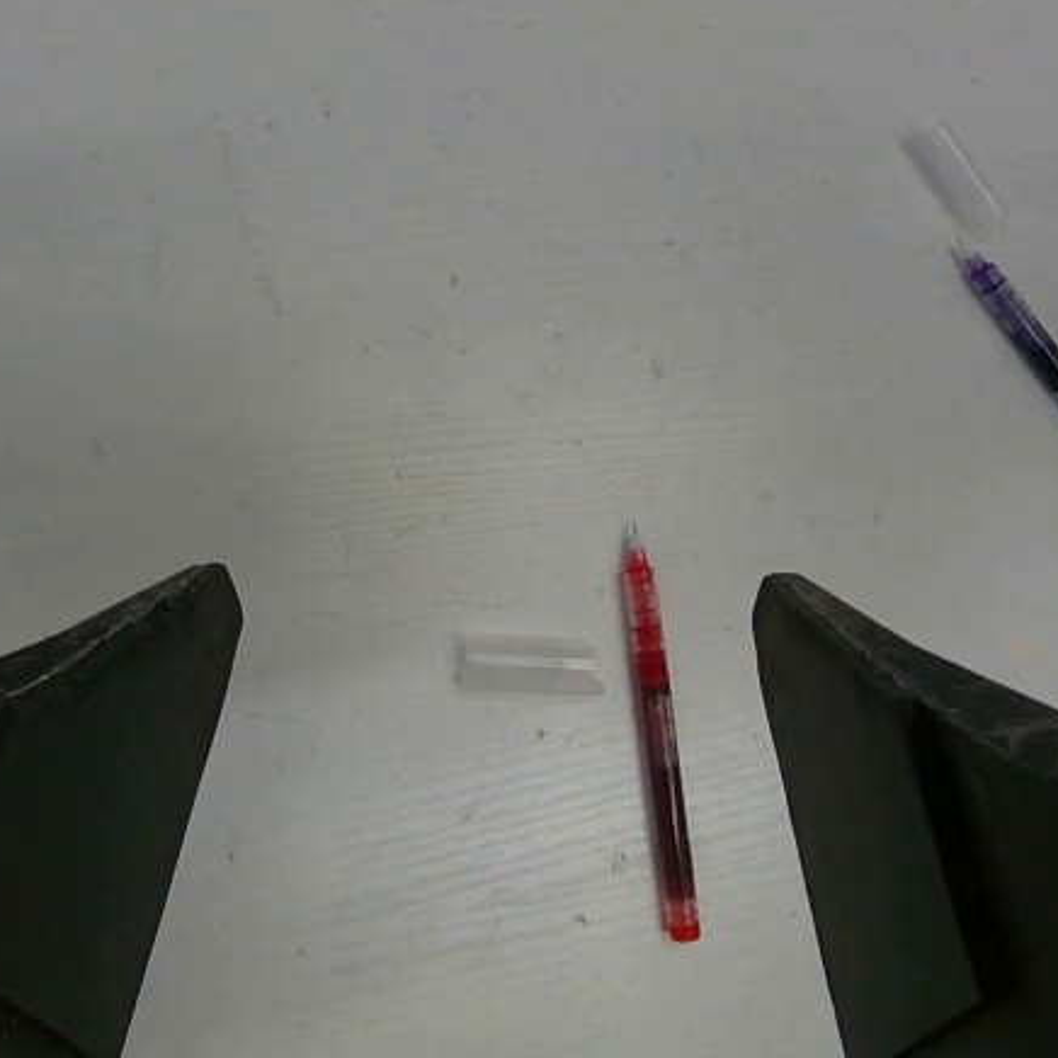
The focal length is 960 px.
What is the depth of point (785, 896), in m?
0.29
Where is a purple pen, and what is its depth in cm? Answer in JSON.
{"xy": [1032, 340], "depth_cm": 33.1}
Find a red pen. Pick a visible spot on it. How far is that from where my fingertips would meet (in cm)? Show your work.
Where the fingertips would meet: at (491, 592), depth ≈ 14.9 cm
Red pen: at (658, 736), depth ≈ 28.5 cm
Ahead = object depth - fingertip depth = 28.5 - 14.9 = 13.6 cm
Right of the fingertips ≈ 4.5 cm
Down from the fingertips ≈ 5.8 cm
Distance = sqrt(ahead^2 + right^2 + down^2) = sqrt(13.6^2 + 4.5^2 + 5.8^2) = 15.5 cm
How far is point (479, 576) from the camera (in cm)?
28.3
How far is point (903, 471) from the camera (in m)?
0.32
